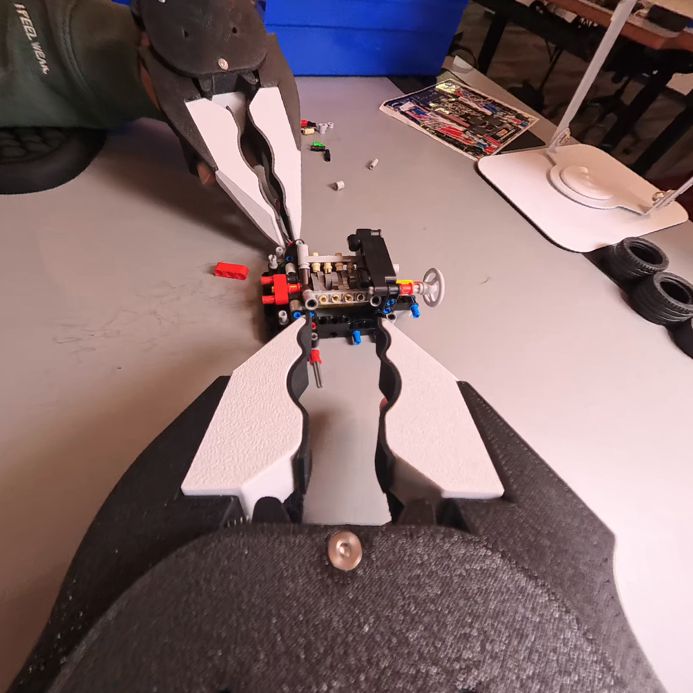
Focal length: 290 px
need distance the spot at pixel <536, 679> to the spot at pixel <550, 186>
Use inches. 17.1 in
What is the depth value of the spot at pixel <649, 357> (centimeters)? 23.2 cm
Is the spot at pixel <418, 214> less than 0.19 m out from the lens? nope
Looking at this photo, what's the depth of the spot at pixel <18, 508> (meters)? 0.135 m
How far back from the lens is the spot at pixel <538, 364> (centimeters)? 21.5 cm
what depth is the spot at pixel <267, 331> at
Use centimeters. 19.9 cm
